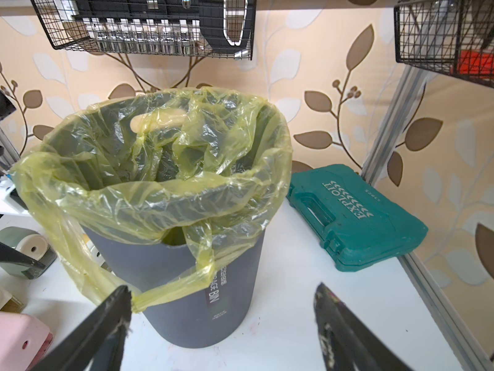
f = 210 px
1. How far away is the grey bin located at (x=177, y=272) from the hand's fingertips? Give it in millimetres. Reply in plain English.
Straight-line range from the fingertips to the grey bin located at (x=177, y=272): 76 millimetres.
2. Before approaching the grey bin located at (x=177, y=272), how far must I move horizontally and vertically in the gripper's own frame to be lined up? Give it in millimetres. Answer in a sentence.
The alignment correction needed for the grey bin located at (x=177, y=272) in the tool frame is 36 millimetres left and 43 millimetres down.
